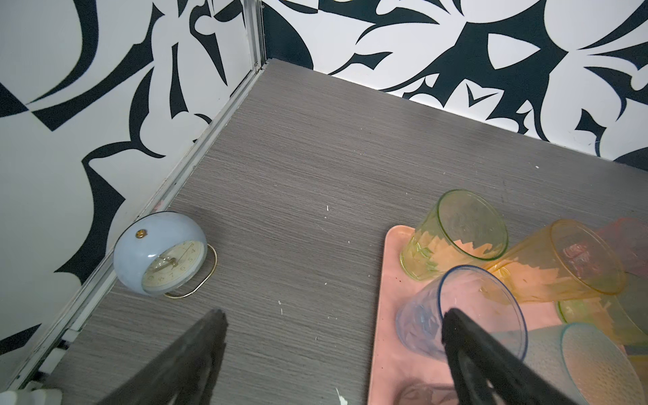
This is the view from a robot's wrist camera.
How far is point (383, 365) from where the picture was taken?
Roughly 11.6 inches.
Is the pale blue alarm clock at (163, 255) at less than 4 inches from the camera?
No.
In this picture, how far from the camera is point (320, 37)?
Roughly 23.0 inches.
